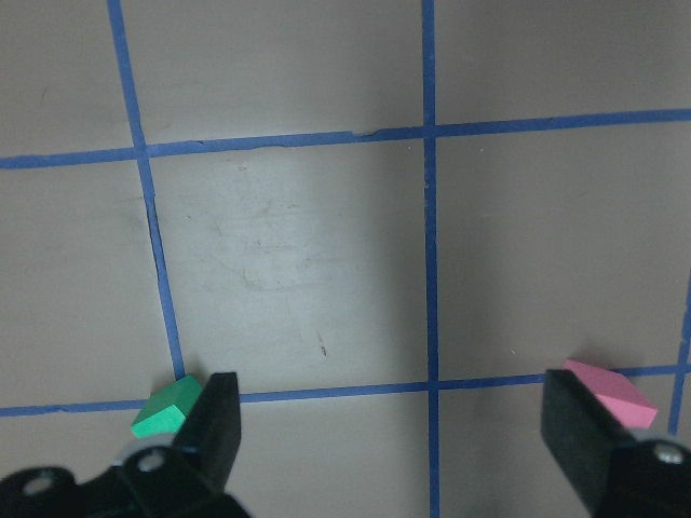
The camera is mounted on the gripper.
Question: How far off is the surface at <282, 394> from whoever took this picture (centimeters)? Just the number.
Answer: 48.5

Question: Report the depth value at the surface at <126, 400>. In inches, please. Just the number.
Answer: 19.0

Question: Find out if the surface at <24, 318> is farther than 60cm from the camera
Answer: No

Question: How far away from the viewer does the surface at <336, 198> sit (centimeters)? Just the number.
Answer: 43.1

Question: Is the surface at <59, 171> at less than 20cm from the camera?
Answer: No

